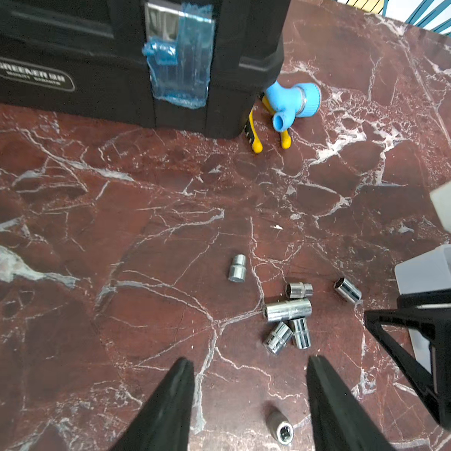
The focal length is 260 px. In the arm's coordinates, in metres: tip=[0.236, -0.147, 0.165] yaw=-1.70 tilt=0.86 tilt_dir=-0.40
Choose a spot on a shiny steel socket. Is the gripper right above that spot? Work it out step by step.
Shiny steel socket: pixel (284, 311)
Spot straight below the gripper: (198, 340)
Gap right in the image ≈ 0.080 m
Gap up in the image ≈ 0.024 m
Image right, in the arm's axes = (cos(yaw), sin(yaw)) = (cos(-1.70), sin(-1.70)) = (-0.129, -0.992)
Image up, in the arm's axes = (-sin(yaw), cos(yaw)) = (0.992, -0.129)
Move = gap right × image right + gap up × image up = 0.080 × (-0.129, -0.992) + 0.024 × (0.992, -0.129) = (0.013, -0.082) m
Target = tip + move = (0.236, -0.147) + (0.013, -0.082) = (0.249, -0.229) m
Length of the move = √(0.013² + (-0.082)²) = 0.083 m
Lined up (within 0.02 m)? 0.083 ≥ 0.02, so no
